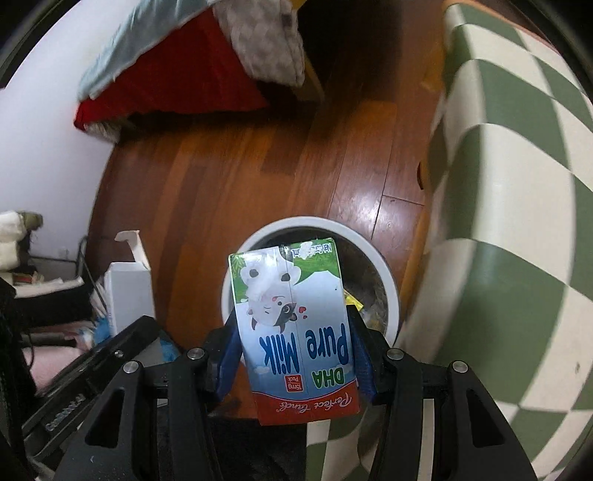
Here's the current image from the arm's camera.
**Question:** Which sits closer to the camera, the spot at (161, 209) or the spot at (267, 410), in this frame? Answer in JSON.
**Answer:** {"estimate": "spot at (267, 410)"}

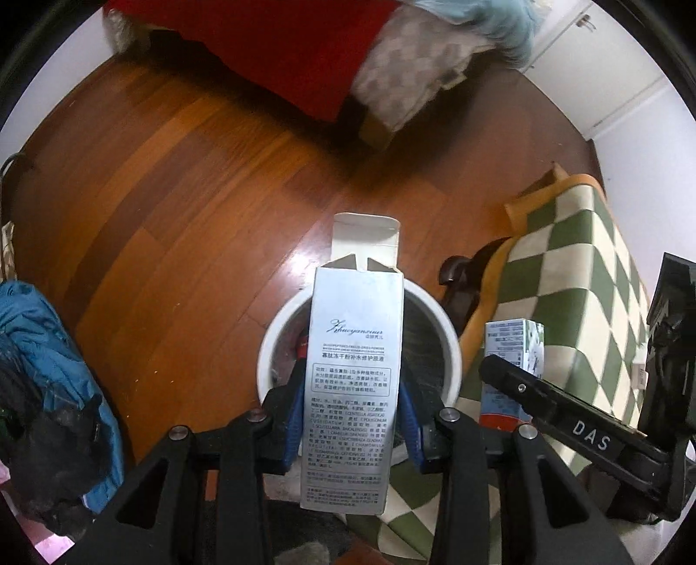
**Question:** Which sits closer to the camera, the spot at (220, 352) or the spot at (249, 127), in this frame? Answer in JSON.
**Answer:** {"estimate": "spot at (220, 352)"}

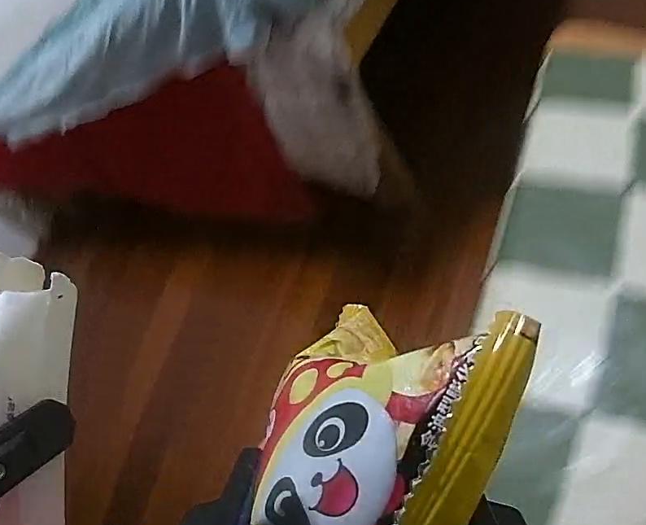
**Question:** Which sits closer to the camera, the spot at (464, 313) or the spot at (243, 474), in this frame? Answer in JSON.
**Answer:** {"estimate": "spot at (243, 474)"}

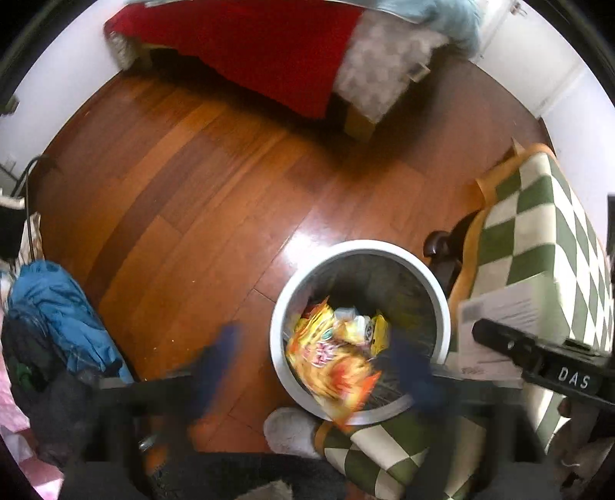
**Question:** Which sits closer to the camera, the spot at (285, 302) or the spot at (188, 150), in this frame? Answer in JSON.
**Answer:** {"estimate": "spot at (285, 302)"}

